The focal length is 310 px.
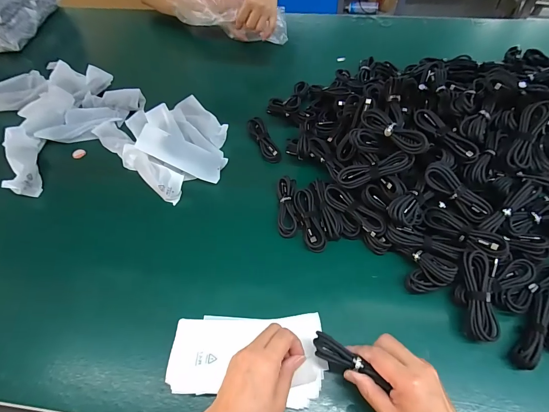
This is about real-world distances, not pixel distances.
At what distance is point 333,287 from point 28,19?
1086mm

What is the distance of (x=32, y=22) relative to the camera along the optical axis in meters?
0.90

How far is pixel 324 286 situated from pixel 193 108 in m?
0.45

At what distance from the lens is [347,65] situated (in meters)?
0.92

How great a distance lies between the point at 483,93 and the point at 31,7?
115.3 cm

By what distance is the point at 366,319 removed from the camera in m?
0.42

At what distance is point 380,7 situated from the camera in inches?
85.36

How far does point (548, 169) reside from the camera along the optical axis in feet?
1.48

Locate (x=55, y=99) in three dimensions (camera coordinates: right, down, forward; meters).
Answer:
(-0.454, -0.219, 0.655)

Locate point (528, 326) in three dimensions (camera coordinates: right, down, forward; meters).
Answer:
(0.326, 0.154, 0.383)

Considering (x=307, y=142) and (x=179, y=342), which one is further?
(x=307, y=142)

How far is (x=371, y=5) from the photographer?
6.875ft

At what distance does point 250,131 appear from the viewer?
24.78 inches

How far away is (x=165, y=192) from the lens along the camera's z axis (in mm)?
535

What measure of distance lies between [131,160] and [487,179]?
0.59 m

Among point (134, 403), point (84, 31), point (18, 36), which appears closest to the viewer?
point (134, 403)

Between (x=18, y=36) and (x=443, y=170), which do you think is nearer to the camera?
(x=443, y=170)

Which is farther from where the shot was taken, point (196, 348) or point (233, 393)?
point (196, 348)

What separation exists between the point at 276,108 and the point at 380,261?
38.1cm

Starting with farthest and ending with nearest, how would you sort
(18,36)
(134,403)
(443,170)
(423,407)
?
(18,36)
(443,170)
(134,403)
(423,407)

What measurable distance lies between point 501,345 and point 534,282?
0.10 meters

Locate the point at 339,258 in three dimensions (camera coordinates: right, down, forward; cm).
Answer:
(10.0, 8.1, 46.8)

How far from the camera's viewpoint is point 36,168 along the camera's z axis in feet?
1.92
